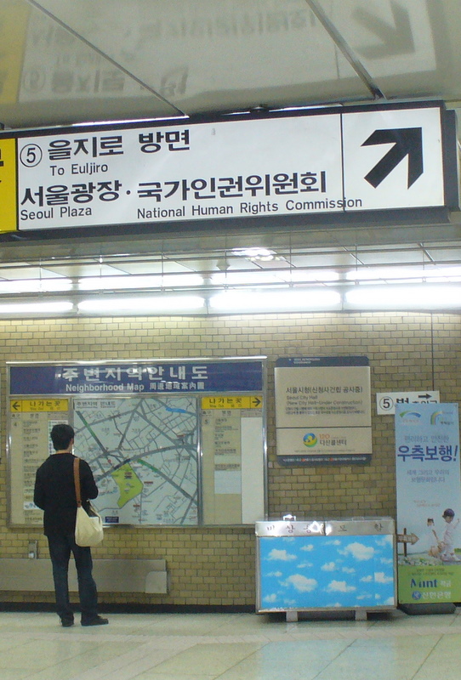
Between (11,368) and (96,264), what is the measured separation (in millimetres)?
2139

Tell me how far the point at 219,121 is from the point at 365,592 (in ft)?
17.9

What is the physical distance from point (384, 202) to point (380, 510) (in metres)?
5.75

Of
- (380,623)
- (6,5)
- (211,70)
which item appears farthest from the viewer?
(380,623)

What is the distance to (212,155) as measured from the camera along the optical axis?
345cm

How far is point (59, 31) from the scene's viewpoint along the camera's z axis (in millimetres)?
2920

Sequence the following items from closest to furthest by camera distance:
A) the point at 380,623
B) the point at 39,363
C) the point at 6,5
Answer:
the point at 6,5, the point at 380,623, the point at 39,363

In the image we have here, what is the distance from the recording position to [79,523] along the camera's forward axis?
273 inches

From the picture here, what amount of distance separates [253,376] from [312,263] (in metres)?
1.40

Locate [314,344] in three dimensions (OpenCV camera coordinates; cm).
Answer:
(90, 5, 862)

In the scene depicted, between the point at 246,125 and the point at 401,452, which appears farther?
the point at 401,452

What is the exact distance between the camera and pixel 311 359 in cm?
853

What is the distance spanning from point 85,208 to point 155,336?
17.3ft

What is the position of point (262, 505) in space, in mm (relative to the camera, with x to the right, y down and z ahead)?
(336, 1740, 8430)

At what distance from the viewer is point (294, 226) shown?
336 cm

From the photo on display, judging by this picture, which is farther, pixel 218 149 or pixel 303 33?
pixel 218 149

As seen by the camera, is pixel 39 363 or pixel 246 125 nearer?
pixel 246 125

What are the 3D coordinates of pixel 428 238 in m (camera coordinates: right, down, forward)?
(1.65, -0.85, 6.68)

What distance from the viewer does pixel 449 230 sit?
21.0 ft

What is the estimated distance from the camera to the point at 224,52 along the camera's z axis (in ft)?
10.1

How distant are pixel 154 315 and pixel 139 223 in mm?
5281

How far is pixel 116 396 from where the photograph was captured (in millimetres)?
8703

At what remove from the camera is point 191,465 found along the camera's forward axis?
8555mm
